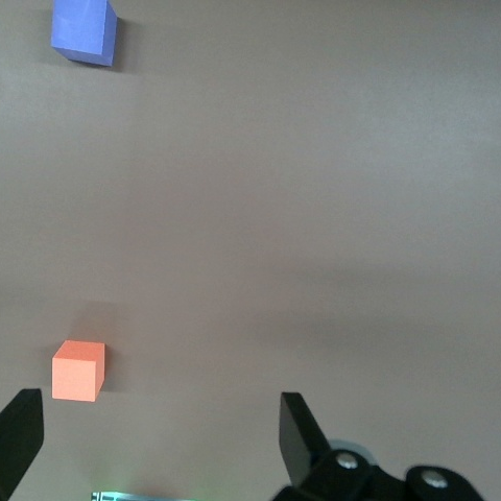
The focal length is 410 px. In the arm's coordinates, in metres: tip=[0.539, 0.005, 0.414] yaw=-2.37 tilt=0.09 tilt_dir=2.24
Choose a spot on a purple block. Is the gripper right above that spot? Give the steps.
Purple block: at (84, 32)
Going straight down, the gripper lands at: (183, 234)
Gap right in the picture ≈ -0.110 m
Gap up in the picture ≈ 0.245 m
Picture right, in the arm's axes = (cos(yaw), sin(yaw)) = (cos(-2.37), sin(-2.37)) = (-0.717, -0.697)
Picture up, in the arm's axes = (-sin(yaw), cos(yaw)) = (0.697, -0.717)
Move = gap right × picture right + gap up × picture up = -0.110 × (-0.717, -0.697) + 0.245 × (0.697, -0.717) = (0.250, -0.099) m
Goal = tip + move = (0.539, 0.005) + (0.250, -0.099) = (0.789, -0.094) m
Distance to move = √(0.250² + (-0.099)²) = 0.269 m
Lined up (within 0.02 m)? 0.269 ≥ 0.02, so no
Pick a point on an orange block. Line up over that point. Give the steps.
Orange block: at (79, 371)
Going straight down, the gripper lands at: (183, 234)
Gap right in the picture ≈ -0.145 m
Gap up in the picture ≈ -0.182 m
Picture right, in the arm's axes = (cos(yaw), sin(yaw)) = (cos(-2.37), sin(-2.37)) = (-0.717, -0.697)
Picture up, in the arm's axes = (-sin(yaw), cos(yaw)) = (0.697, -0.717)
Move = gap right × picture right + gap up × picture up = -0.145 × (-0.717, -0.697) + (-0.182) × (0.697, -0.717) = (-0.023, 0.232) m
Goal = tip + move = (0.539, 0.005) + (-0.023, 0.232) = (0.516, 0.237) m
Distance to move = √((-0.023)² + 0.232²) = 0.233 m
Already lined up (within 0.02 m)? 0.233 ≥ 0.02, so no
